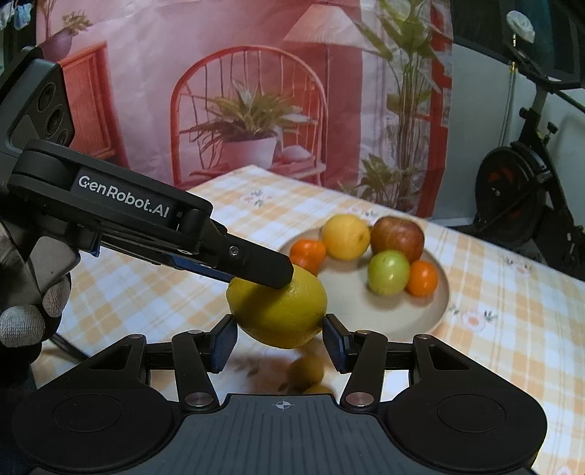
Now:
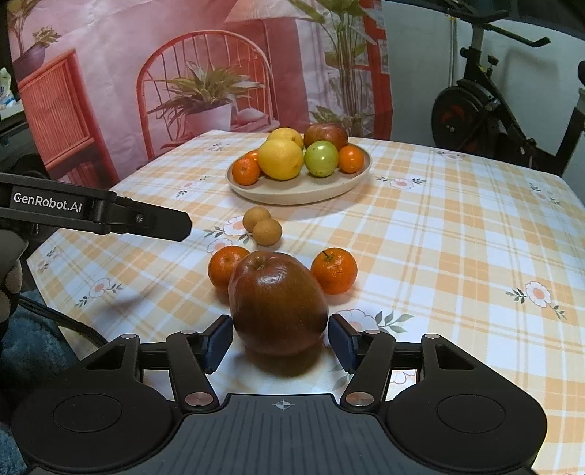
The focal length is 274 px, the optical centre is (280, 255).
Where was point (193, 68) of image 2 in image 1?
[240, 89]
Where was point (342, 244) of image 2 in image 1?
hidden
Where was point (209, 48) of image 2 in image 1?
[261, 68]
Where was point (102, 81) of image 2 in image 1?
[132, 86]
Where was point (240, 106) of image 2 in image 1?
[286, 142]
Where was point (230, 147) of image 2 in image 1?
[271, 203]
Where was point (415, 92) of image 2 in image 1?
[465, 146]
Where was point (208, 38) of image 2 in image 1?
[262, 56]
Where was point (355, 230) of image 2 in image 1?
hidden
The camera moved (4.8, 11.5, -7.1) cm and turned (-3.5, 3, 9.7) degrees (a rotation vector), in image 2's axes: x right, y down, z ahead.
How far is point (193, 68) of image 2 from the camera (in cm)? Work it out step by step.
Same point in image 1: (240, 89)
Lens distortion: too large to triangulate
Depth by eye ≈ 61.2 cm
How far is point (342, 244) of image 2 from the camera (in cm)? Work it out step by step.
Same point in image 1: hidden, so can't triangulate
Depth by eye ≈ 25.0 cm
